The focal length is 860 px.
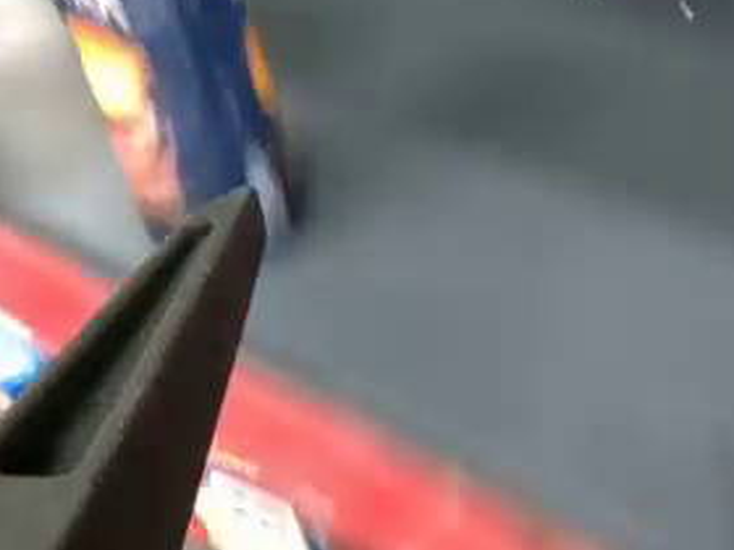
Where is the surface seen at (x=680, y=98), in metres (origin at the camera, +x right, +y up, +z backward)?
(0.159, 0.091, -0.415)

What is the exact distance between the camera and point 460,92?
0.446 m

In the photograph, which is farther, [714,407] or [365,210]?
[365,210]

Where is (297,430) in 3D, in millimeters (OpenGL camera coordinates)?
(-23, -55, -317)

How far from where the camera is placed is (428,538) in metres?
0.292

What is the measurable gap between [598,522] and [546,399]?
51 mm

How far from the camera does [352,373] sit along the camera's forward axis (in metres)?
0.325

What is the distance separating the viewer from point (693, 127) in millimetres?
396

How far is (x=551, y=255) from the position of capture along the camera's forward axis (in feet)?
1.156

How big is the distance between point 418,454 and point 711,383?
107 mm

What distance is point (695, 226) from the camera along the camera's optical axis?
1.142 feet

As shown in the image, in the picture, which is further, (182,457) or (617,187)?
(617,187)

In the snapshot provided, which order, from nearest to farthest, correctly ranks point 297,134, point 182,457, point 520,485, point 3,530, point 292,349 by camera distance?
point 3,530 → point 182,457 → point 520,485 → point 292,349 → point 297,134

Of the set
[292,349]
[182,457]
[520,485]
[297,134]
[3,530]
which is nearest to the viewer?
[3,530]

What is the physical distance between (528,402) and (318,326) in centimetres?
9.1

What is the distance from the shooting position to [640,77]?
0.432 meters

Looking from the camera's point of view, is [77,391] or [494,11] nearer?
[77,391]

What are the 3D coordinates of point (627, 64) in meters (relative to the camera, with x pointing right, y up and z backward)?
(0.140, 0.115, -0.443)

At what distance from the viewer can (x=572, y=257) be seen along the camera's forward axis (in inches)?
13.74

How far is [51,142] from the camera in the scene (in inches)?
18.19

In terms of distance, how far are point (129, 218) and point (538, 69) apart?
0.713ft

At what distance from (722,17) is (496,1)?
5.42 inches

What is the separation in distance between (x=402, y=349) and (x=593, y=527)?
102mm
